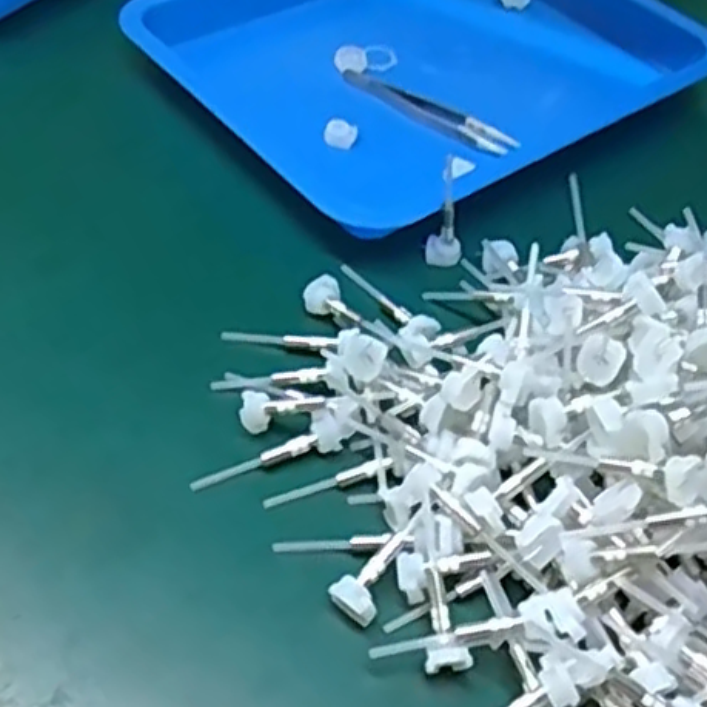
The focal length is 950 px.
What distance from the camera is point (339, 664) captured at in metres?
0.364

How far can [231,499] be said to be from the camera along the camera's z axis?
39.9 centimetres

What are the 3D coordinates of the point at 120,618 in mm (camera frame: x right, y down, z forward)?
(-88, 100, 363)

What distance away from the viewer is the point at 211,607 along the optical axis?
1.211 feet

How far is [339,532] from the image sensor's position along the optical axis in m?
0.392

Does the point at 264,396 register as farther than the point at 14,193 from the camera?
No

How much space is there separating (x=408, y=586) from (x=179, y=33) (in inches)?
16.19

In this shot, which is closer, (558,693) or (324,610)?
(558,693)

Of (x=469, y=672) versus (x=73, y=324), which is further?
(x=73, y=324)

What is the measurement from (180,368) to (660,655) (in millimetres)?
244

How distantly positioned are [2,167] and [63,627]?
0.904 feet

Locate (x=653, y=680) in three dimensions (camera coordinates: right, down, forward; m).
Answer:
(0.105, 0.114, 0.335)

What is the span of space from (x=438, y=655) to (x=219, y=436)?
136 millimetres

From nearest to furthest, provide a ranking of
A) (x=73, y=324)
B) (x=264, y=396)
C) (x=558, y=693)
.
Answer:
(x=558, y=693) < (x=264, y=396) < (x=73, y=324)

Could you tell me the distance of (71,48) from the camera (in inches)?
23.98

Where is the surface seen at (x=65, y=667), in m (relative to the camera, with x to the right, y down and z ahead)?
(-0.104, 0.113, 0.349)

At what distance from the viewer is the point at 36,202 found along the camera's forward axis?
512mm

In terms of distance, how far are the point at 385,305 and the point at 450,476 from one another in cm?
12.0

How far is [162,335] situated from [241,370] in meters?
0.052

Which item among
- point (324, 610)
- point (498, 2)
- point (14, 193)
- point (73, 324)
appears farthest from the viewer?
point (498, 2)

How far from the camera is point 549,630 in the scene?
350 mm

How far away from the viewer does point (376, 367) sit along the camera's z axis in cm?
41.1

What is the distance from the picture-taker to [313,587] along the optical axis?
14.83 inches
